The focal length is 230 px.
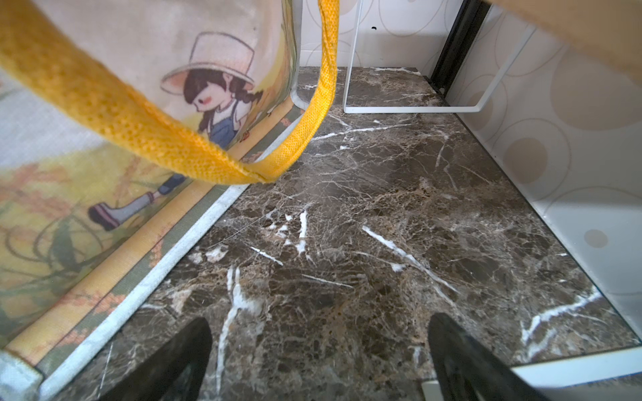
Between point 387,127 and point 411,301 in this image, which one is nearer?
point 411,301

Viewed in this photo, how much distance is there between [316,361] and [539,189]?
11.75 inches

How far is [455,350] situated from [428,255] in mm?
121

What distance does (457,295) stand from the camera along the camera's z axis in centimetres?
17.1

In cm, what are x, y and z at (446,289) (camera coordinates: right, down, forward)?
(9.7, 6.6, 17.3)

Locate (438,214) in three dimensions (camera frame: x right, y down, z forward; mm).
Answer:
(113, 14, 215)

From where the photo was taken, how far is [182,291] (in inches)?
6.30

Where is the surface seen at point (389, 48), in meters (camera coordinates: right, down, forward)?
(0.119, -0.243, 0.388)

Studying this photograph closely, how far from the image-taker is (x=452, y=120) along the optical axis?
312 mm

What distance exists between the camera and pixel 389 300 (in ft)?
0.543

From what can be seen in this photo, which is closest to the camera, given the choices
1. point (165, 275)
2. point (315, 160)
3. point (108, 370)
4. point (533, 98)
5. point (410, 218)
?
point (108, 370)

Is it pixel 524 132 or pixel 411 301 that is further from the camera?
pixel 524 132

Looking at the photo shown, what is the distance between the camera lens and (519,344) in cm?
15.4

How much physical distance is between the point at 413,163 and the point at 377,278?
139mm

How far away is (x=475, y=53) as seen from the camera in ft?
1.145

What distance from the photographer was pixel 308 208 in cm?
20.9

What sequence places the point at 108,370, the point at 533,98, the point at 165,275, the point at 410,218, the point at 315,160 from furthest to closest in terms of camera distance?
1. the point at 533,98
2. the point at 315,160
3. the point at 410,218
4. the point at 165,275
5. the point at 108,370

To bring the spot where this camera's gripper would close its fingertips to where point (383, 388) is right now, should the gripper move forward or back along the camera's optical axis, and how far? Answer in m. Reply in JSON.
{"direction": "forward", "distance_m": 0.041}

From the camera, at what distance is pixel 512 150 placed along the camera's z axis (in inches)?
11.33

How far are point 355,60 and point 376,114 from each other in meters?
0.149

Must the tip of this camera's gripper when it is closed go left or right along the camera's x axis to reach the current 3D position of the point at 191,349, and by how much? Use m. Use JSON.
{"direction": "left", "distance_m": 0.046}

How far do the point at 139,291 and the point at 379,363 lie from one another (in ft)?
0.550

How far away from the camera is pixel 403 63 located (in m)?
0.408

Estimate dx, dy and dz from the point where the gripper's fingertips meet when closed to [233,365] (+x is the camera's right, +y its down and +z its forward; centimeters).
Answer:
(-5.3, 4.5, 4.3)

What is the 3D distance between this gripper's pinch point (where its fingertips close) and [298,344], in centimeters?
6.5

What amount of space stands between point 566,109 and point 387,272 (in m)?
0.264

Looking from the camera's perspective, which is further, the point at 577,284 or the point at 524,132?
the point at 524,132
